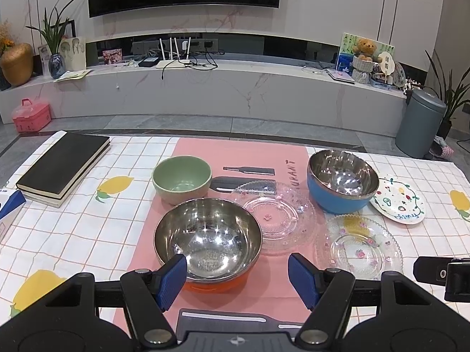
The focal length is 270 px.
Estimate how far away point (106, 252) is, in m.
0.352
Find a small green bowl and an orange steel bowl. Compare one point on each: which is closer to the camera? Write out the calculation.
Small green bowl: at (182, 179), depth ≈ 44.6 cm
Orange steel bowl: at (207, 242), depth ≈ 33.4 cm
Depths: 33.4 < 44.6
Answer: orange steel bowl
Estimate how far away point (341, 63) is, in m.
1.484
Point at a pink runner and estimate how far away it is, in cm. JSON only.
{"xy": [236, 157], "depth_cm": 54.4}
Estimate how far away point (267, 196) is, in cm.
45.5
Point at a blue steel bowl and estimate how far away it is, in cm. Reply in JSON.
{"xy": [342, 180], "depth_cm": 43.9}
